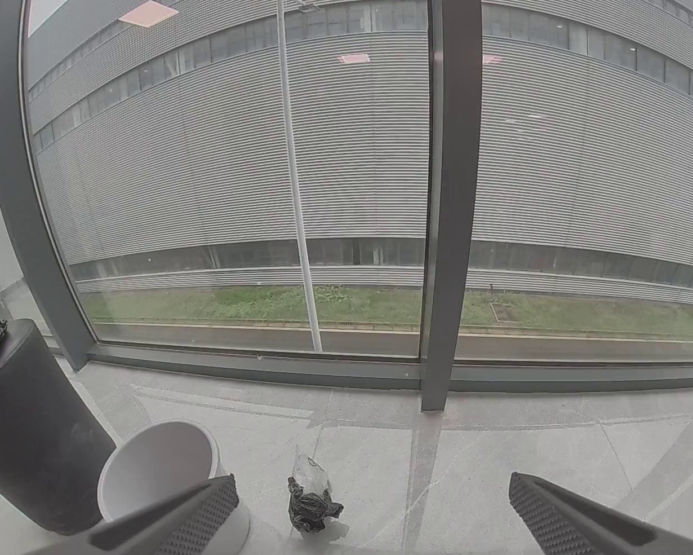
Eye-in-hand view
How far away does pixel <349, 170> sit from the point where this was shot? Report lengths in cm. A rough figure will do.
Approx. 68 centimeters
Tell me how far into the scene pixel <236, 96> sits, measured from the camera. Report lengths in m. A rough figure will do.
Approx. 0.65 meters
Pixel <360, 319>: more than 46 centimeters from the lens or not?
Yes
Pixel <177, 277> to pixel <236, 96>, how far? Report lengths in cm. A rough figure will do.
Approx. 57 centimeters
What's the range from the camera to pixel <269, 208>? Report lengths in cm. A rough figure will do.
Approx. 75 centimeters
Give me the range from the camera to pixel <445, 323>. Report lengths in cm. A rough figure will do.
Approx. 59 centimeters
